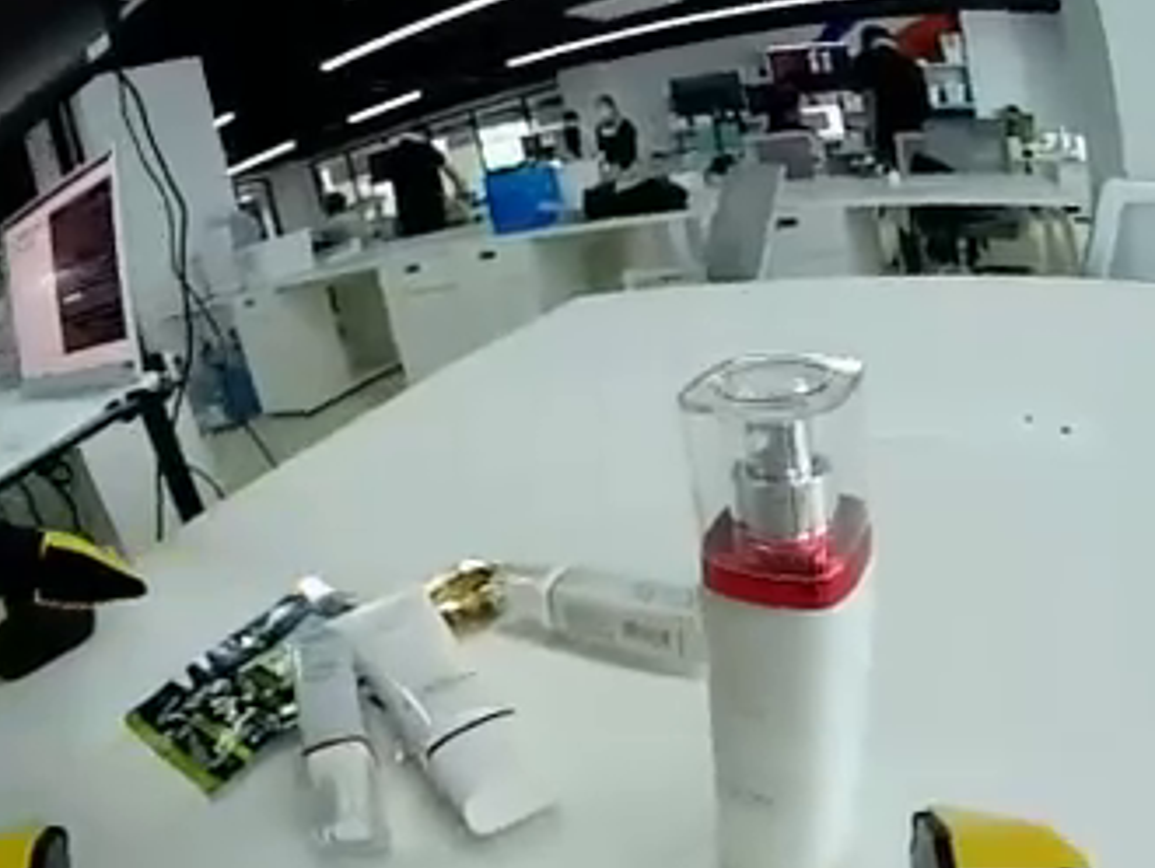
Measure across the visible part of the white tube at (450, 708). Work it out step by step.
Actual size ≈ 3.8 cm
Edge pixels: (405, 738), (481, 689)
Size in pixels = sqrt((481 - 405)^2 + (738 - 689)^2) = 90 px
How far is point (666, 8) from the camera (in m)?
4.962
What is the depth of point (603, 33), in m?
5.125
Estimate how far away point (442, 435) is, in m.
0.725
